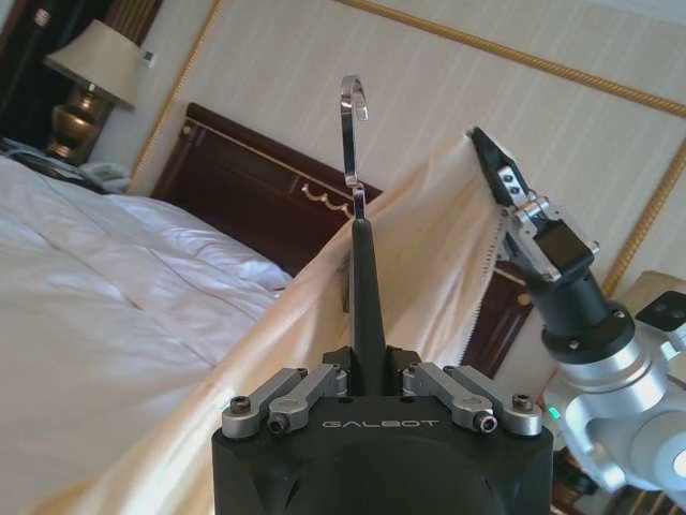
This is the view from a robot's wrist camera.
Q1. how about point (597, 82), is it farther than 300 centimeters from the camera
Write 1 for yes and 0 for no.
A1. 0

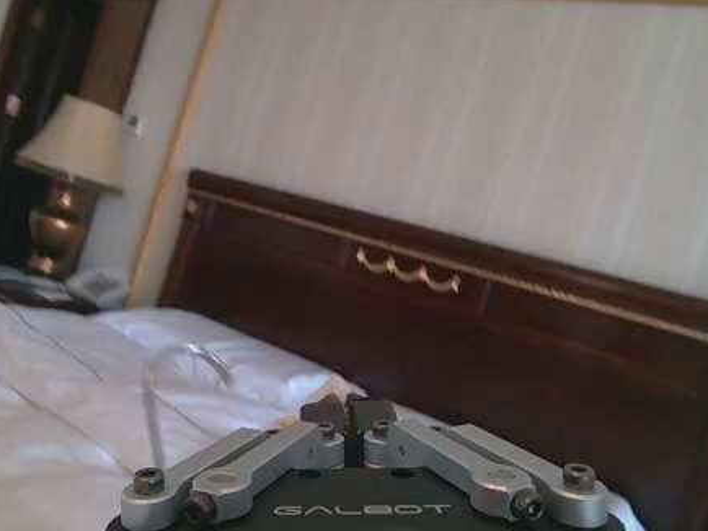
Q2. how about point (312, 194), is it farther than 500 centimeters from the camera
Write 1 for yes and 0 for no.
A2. 0

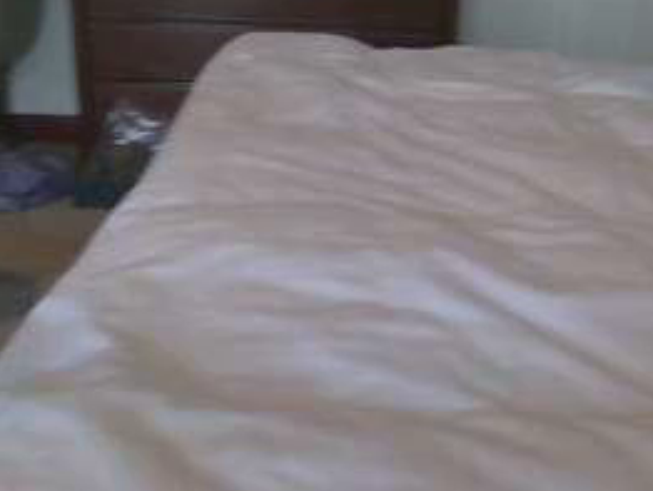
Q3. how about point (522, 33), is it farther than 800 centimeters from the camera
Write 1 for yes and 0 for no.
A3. 0

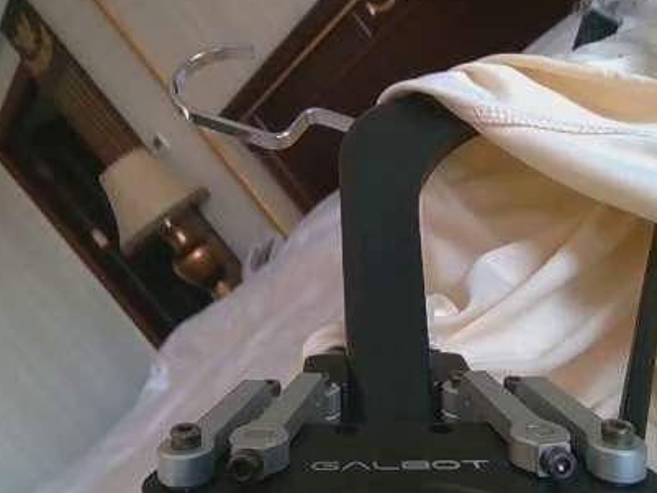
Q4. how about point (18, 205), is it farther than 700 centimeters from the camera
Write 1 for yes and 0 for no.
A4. 0

